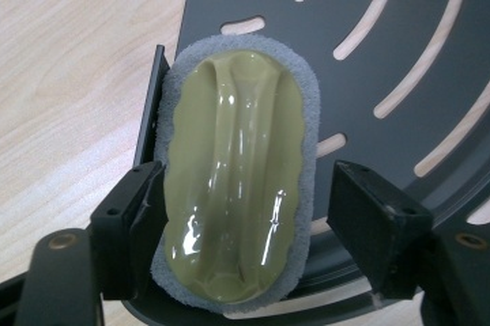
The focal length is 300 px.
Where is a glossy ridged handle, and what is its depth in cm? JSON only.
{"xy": [232, 192], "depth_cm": 12.3}
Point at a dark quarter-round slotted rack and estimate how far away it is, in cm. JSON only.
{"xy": [453, 95], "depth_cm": 16.8}
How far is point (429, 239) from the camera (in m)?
0.070
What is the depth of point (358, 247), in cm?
8.6
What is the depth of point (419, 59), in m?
0.169
